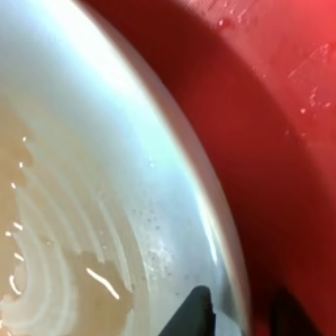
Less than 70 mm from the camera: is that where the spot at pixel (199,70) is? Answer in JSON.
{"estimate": false}

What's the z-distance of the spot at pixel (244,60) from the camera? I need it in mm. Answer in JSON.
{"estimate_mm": 81}

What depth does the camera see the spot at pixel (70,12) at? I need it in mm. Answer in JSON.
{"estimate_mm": 94}

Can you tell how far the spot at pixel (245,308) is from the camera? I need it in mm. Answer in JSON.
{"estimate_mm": 89}

